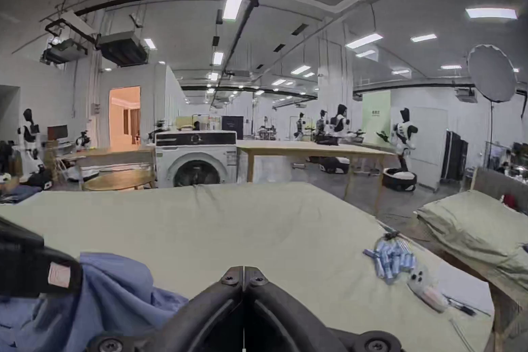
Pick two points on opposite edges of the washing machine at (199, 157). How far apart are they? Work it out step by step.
Physical size ≈ 58.3 cm
Opposite edges: (155, 159), (237, 157)
Size in pixels = √((237 − 155)² + (159 − 157)²) = 82 px
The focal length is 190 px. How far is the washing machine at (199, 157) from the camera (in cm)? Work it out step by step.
Depth = focal length × physical size / size in pixels = 190 × 58.3 / 82 = 135.1 cm
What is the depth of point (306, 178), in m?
3.579
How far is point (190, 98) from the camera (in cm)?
758.4
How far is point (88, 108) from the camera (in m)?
4.267
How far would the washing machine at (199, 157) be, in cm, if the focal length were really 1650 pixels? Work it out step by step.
Depth = focal length × physical size / size in pixels = 1650 × 58.3 / 82 = 1173.1 cm
